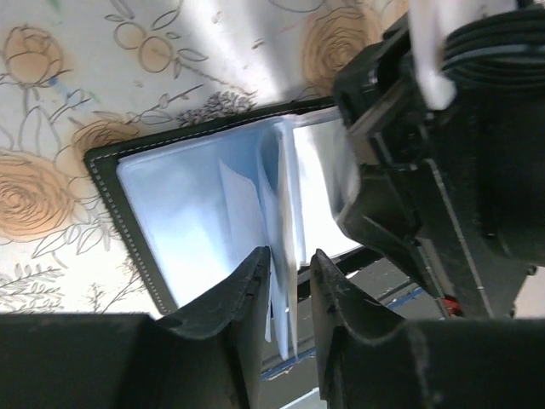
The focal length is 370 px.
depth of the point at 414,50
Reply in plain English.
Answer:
The estimated depth of the point at 414,50 from the camera is 8.1 centimeters.
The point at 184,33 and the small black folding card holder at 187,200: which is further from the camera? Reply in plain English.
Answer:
As for the point at 184,33 and the small black folding card holder at 187,200, the farther away is the small black folding card holder at 187,200.
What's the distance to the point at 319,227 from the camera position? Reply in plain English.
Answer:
The distance from the camera to the point at 319,227 is 20.7 centimeters.
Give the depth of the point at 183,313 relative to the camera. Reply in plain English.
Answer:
Seen from the camera, the point at 183,313 lies at a depth of 8.1 centimeters.
